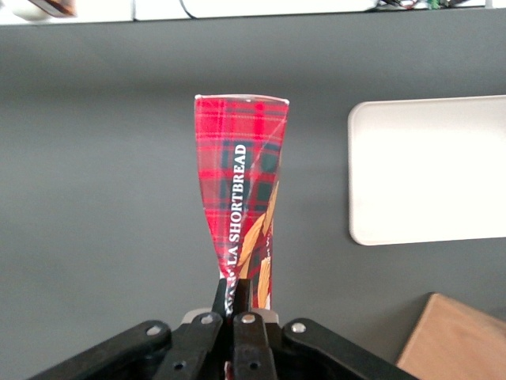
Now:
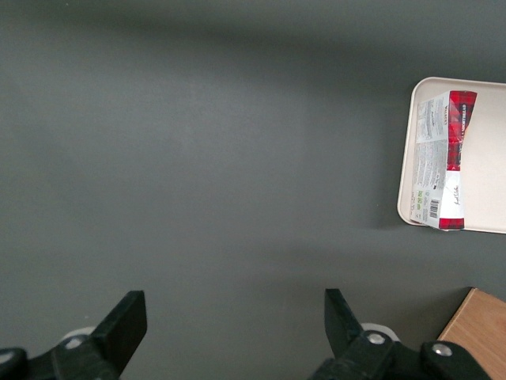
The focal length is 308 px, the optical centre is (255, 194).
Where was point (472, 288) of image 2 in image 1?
[433, 293]
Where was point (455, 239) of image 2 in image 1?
[412, 251]
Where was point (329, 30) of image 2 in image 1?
[260, 69]
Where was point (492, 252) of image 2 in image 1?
[447, 258]
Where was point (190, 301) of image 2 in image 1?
hidden
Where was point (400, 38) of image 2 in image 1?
[331, 66]
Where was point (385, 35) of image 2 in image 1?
[316, 65]
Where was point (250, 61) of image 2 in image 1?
[187, 111]
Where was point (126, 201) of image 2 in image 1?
[91, 264]
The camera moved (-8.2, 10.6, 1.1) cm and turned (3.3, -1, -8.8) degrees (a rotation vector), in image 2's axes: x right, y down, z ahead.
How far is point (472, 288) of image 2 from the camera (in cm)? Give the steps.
Match in image 1: (433, 293)
Lens distortion: small
With the camera's turn undone = (433, 293) rotated by (-3.3, 1, 8.8) degrees = (425, 342)
Shift in y = 342 - 288 = 54 px
Pixels from centre = 342 - 194 = 148 px
Depth = (focal length × move down - pixels from centre × move ahead) / shift = (308 × 10.6 - 148 × 1.1) / 54 = (3264.8 - 162.8) / 54 = 3102 / 54 = 57.4 cm
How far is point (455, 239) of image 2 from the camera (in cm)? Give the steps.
Match in image 1: (412, 251)
Lens distortion: small
With the camera's turn undone = (412, 251) rotated by (-3.3, 1, 8.8) degrees = (409, 295)
Shift in y = 295 - 239 = 56 px
Pixels from centre = 295 - 194 = 101 px
Depth = (focal length × move down - pixels from centre × move ahead) / shift = (308 × 10.6 - 101 × 1.1) / 56 = (3264.8 - 111.1) / 56 = 3153.7 / 56 = 56.3 cm
